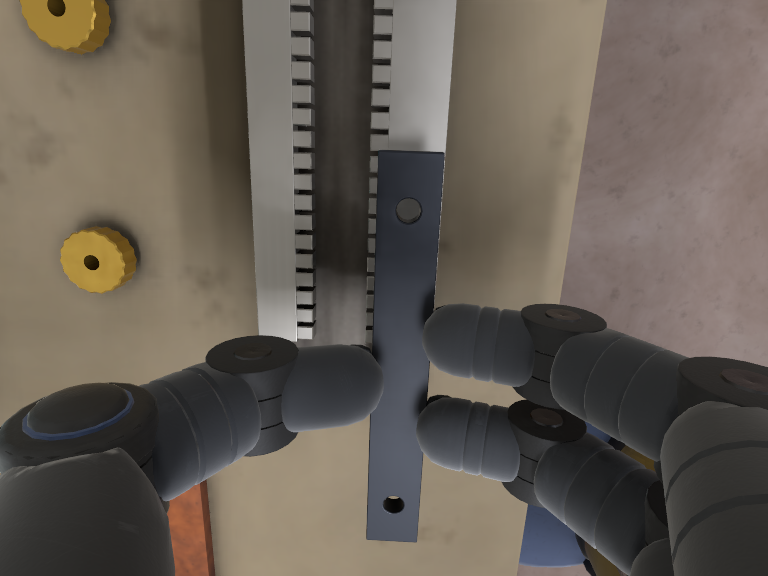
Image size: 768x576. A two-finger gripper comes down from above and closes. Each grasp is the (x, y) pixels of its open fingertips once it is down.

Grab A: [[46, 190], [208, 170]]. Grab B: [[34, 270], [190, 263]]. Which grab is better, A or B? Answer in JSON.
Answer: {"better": "B", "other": "misses"}

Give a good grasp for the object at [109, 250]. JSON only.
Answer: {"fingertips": [[81, 202], [135, 306]]}

